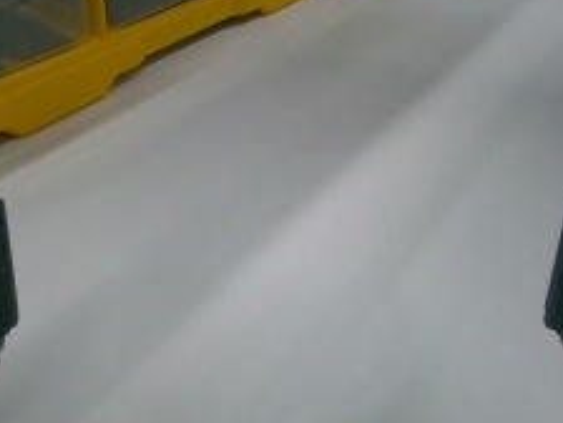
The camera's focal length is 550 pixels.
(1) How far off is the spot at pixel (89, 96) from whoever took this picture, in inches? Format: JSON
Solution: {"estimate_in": 10.2}
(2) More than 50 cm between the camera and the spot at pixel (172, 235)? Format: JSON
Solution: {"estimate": false}
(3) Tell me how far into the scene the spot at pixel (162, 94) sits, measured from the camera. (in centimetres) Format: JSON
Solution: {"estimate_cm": 27.8}
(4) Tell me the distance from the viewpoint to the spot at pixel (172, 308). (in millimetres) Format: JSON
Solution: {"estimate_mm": 185}
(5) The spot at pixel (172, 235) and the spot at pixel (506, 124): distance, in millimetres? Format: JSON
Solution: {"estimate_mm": 188}
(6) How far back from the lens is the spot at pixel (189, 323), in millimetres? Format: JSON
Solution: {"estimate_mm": 181}
